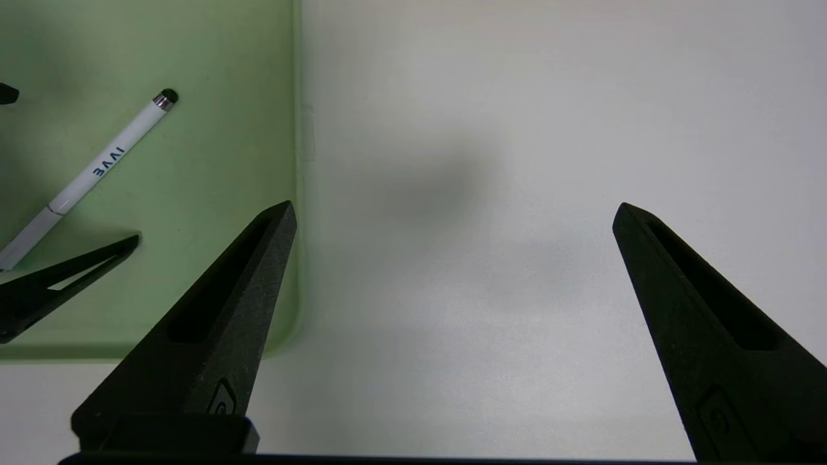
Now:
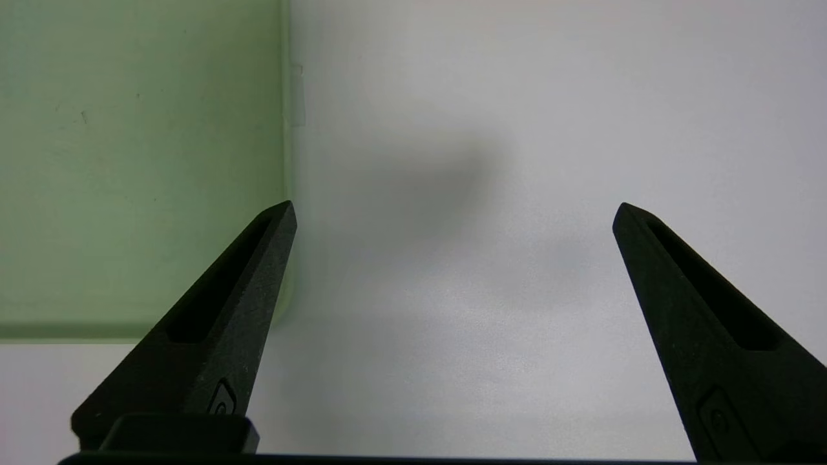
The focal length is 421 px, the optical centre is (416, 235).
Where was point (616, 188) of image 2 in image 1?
[606, 192]
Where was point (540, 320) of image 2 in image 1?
[539, 323]
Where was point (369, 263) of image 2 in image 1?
[371, 274]
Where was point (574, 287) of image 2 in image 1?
[570, 289]
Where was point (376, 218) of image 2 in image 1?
[376, 231]
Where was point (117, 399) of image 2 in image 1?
on the gripper
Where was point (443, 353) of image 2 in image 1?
[446, 359]
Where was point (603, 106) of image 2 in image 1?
[589, 115]
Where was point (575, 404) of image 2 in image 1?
[577, 404]
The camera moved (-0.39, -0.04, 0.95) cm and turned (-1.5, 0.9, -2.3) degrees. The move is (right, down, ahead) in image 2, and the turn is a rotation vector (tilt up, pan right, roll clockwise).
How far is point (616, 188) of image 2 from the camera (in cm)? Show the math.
Match in image 1: (606, 192)
Lens distortion: small
With the camera's turn undone = (606, 192) rotated by (1.5, -0.9, 2.3) degrees = (600, 189)
Disparity in x = 600 - 616 = -16 px
Pixels from centre = 600 - 416 = 184 px
Depth = (focal length × move right - pixels from centre × move ahead) / disparity = (421 × (-0.39) - 184 × 0.95) / (-16) = (-164.19 - 174.8) / (-16) = -338.99 / (-16) = 21.2 cm
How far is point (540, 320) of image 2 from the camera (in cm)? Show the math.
Match in image 1: (539, 323)
Lens distortion: small
With the camera's turn undone = (539, 323) rotated by (1.5, -0.9, 2.3) degrees = (528, 316)
Disparity in x = 528 - 540 = -12 px
Pixels from centre = 528 - 416 = 112 px
Depth = (focal length × move right - pixels from centre × move ahead) / disparity = (421 × (-0.39) - 112 × 0.95) / (-12) = (-164.19 - 106.4) / (-12) = -270.59 / (-12) = 22.5 cm
